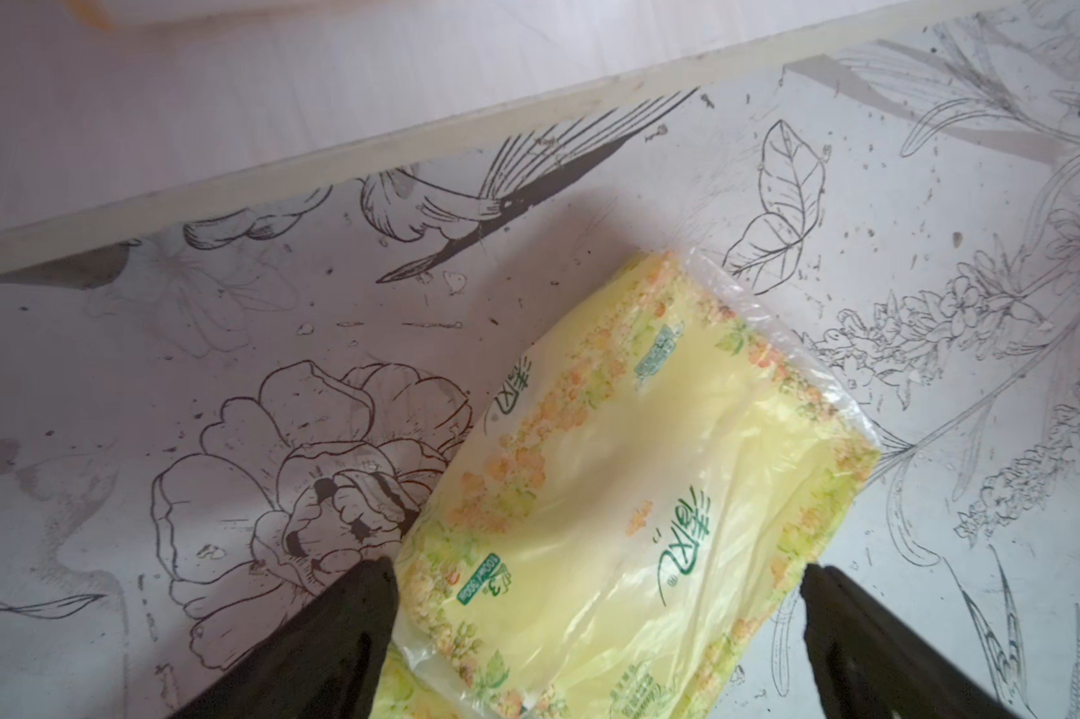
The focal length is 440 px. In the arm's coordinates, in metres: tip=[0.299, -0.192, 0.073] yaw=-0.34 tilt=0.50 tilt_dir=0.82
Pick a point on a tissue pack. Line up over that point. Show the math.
Tissue pack: at (639, 485)
Going straight down, the gripper lands at: (581, 536)
Error right in the picture ~ 0.017 m
Error up in the picture ~ 0.012 m
Picture right, in the arm's axes = (cos(yaw), sin(yaw)) = (cos(-0.34), sin(-0.34)) = (0.943, -0.333)
Picture up, in the arm's axes = (-sin(yaw), cos(yaw)) = (0.333, 0.943)
Move = error right * picture right + error up * picture up = 0.017 * (0.943, -0.333) + 0.012 * (0.333, 0.943) = (0.020, 0.006) m
New position = tip + move = (0.299, -0.192) + (0.020, 0.006) = (0.319, -0.186) m
Distance to move = sqrt(0.020**2 + 0.006**2) = 0.021 m
Lined up before moving (within 0.02 m)? 0.021 >= 0.02, so no
